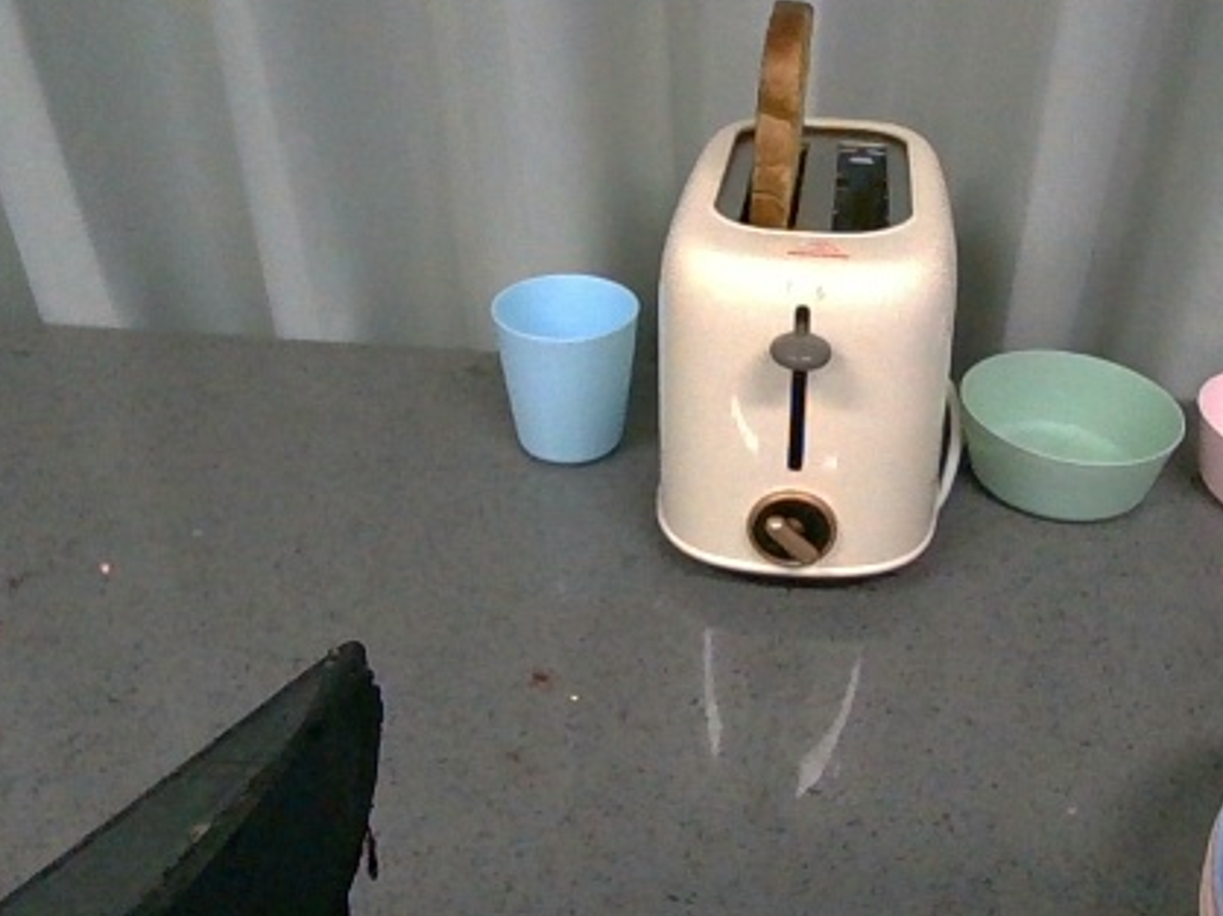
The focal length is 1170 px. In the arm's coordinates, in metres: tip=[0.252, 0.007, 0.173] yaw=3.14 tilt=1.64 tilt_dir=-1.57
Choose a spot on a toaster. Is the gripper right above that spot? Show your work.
Toaster: pixel (806, 329)
Spot straight below the gripper: below the picture
Offset right in the picture ≈ 0.018 m
Offset up in the picture ≈ 0.367 m
Picture right, in the arm's axes = (cos(yaw), sin(yaw)) = (cos(3.14), sin(3.14)) = (-1.000, 0.002)
Picture up, in the arm's axes = (-sin(yaw), cos(yaw)) = (-0.002, -1.000)
Move = offset right * picture right + offset up * picture up = 0.018 * (-1.000, 0.002) + 0.367 * (-0.002, -1.000) = (-0.019, -0.367) m
Target = tip + move = (0.252, 0.007) + (-0.019, -0.367) = (0.233, -0.360) m
Distance to move = sqrt((-0.019)^2 + (-0.367)^2) = 0.367 m
Lined up (within 0.02 m)? 0.367 >= 0.02, so no
